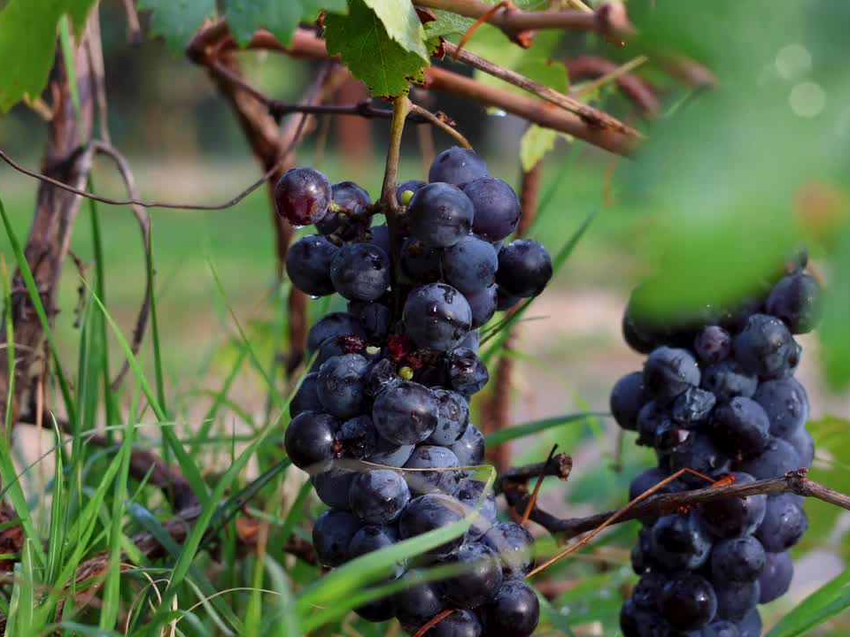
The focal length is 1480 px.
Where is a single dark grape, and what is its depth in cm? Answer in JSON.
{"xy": [432, 519], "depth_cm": 42.1}
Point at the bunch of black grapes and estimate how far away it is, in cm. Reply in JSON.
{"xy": [411, 382], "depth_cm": 42.5}
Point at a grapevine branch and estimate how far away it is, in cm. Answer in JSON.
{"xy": [737, 490], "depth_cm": 45.1}
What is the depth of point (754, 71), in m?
0.325
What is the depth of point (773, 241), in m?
0.312
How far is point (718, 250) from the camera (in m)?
0.311
